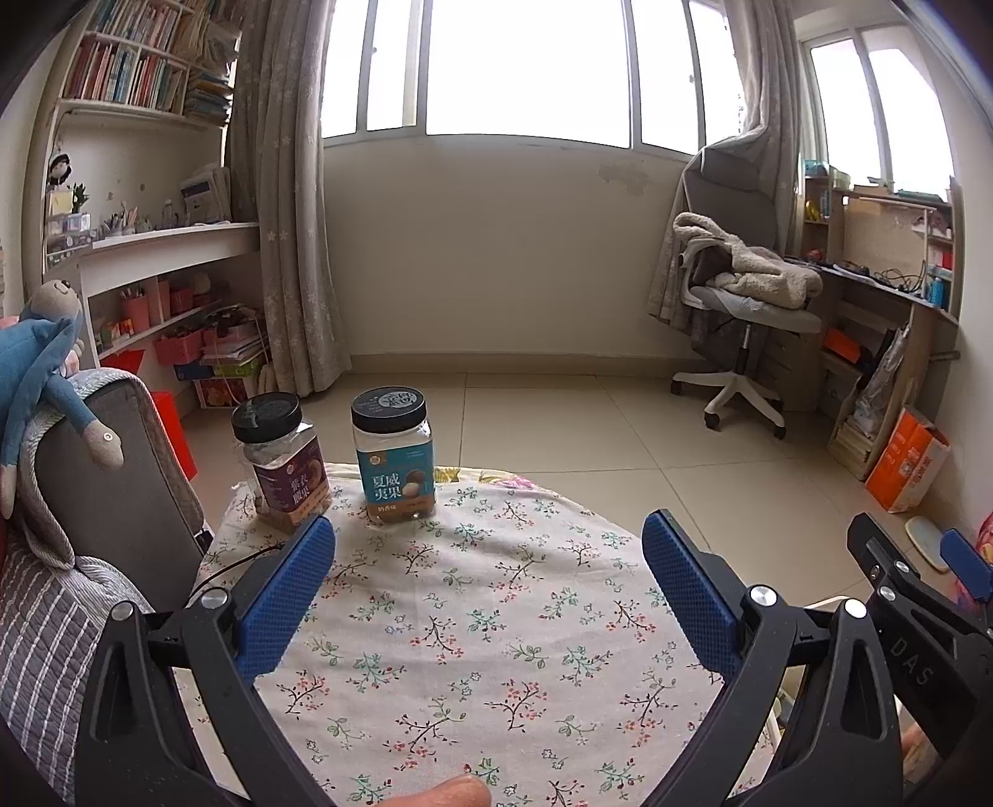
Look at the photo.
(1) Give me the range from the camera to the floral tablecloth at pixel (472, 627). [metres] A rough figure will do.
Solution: 0.35 m
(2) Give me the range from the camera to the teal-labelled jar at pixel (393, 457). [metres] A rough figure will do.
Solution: 0.44 m
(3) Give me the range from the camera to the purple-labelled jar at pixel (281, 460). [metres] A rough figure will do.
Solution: 0.40 m
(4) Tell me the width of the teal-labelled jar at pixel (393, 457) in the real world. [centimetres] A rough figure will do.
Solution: 9 cm
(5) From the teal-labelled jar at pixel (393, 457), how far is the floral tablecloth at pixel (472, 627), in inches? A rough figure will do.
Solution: 8 in
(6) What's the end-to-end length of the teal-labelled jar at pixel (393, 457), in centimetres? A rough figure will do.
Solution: 17 cm
